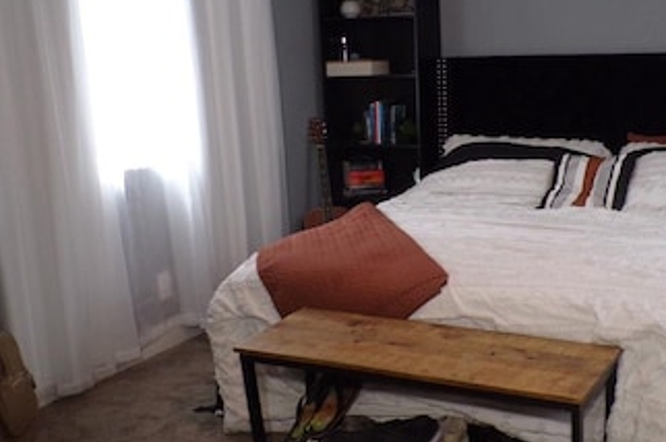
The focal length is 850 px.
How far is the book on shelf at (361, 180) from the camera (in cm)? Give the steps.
Edge pixels: (342, 178), (385, 178)
Real size across the line of sight ≈ 24.2 cm
Size in pixels = 385 − 342 = 43 px
Depth = focal length × real size ÷ size in pixels = 850 × 24.2 ÷ 43 = 478.4 cm
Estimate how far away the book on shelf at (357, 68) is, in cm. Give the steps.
Edge pixels: (325, 69), (389, 67)
Real size across the line of sight ≈ 35.0 cm
Size in pixels = √((389 − 325)² + (69 − 67)²) = 64 px
Depth = focal length × real size ÷ size in pixels = 850 × 35.0 ÷ 64 = 464.8 cm
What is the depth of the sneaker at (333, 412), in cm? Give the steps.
Edge pixels: (307, 435), (357, 387)
Real size across the line of sight ≈ 21.7 cm
Size in pixels = √((357 − 307)² + (435 − 387)²) = 69 px
Depth = focal length × real size ÷ size in pixels = 850 × 21.7 ÷ 69 = 267.3 cm
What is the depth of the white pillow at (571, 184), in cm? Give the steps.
Edge pixels: (542, 199), (604, 199)
Real size across the line of sight ≈ 28.1 cm
Size in pixels = 604 − 542 = 62 px
Depth = focal length × real size ÷ size in pixels = 850 × 28.1 ÷ 62 = 385.2 cm
